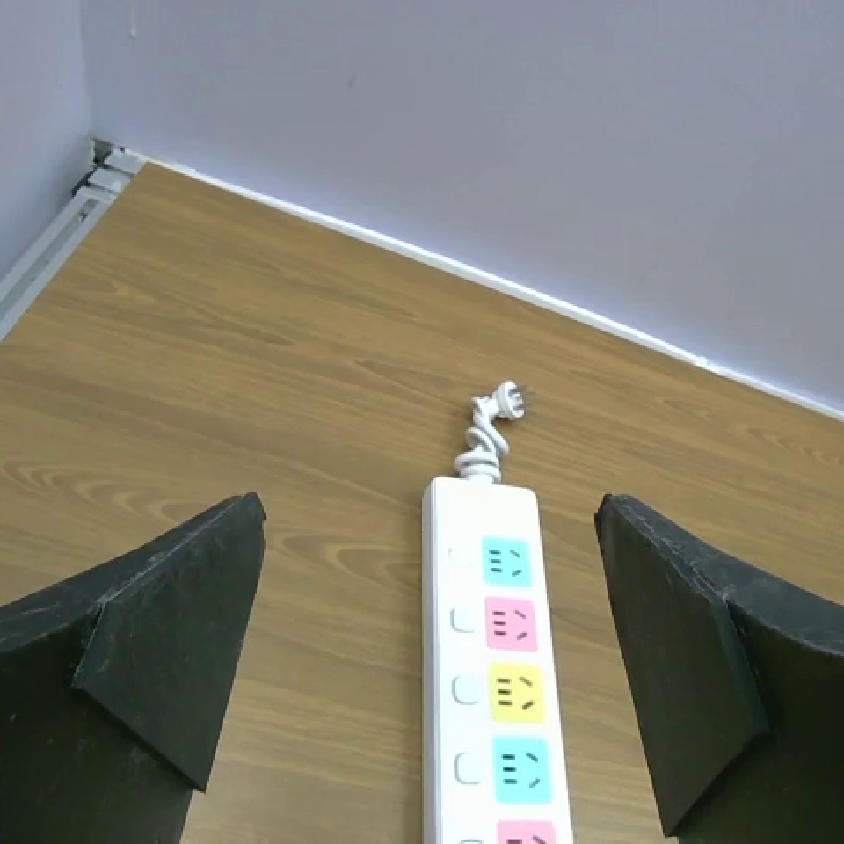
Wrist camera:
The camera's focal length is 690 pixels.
If the picture loses rows of pixels from its bottom, does the pink socket block at pixel <510, 616> outlast the power strip? -> yes
If you rotated this photo by 180 degrees, would the power strip be the lower of the two, compared with the pink socket block at pixel <510, 616>? -> no
